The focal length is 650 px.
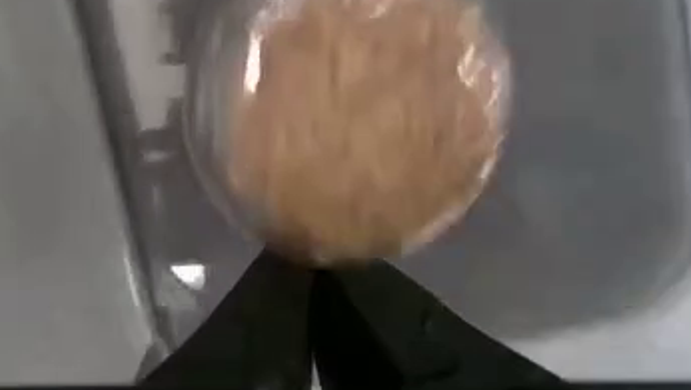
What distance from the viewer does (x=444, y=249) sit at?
0.487ft

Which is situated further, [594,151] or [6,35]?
[594,151]

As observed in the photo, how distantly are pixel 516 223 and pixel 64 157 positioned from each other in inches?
3.88

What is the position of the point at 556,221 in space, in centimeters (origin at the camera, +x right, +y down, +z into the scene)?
(4.5, 0.5, 15.1)

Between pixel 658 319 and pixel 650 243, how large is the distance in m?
0.018

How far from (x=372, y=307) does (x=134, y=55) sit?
0.263ft

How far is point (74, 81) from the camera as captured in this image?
0.417 ft

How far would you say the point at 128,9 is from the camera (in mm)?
126

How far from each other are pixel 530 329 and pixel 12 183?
11.9 cm

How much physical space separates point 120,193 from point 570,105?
0.320 ft

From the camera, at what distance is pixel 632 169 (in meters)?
0.151

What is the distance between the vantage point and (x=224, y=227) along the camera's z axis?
13.9cm

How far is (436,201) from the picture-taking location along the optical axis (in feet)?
0.278

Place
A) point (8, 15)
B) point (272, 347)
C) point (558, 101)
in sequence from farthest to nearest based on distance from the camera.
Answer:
point (558, 101), point (8, 15), point (272, 347)

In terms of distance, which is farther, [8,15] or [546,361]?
[546,361]

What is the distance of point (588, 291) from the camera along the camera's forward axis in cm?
15.6

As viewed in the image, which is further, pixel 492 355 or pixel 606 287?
pixel 606 287

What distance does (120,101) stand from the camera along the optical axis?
129mm

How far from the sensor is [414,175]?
8.3 centimetres

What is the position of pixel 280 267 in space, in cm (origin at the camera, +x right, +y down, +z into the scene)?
(-0.9, 0.9, 8.8)

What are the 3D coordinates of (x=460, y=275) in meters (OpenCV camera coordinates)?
(0.025, 0.017, 0.150)

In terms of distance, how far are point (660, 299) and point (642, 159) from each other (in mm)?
33

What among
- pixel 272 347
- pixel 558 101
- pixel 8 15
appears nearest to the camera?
pixel 272 347
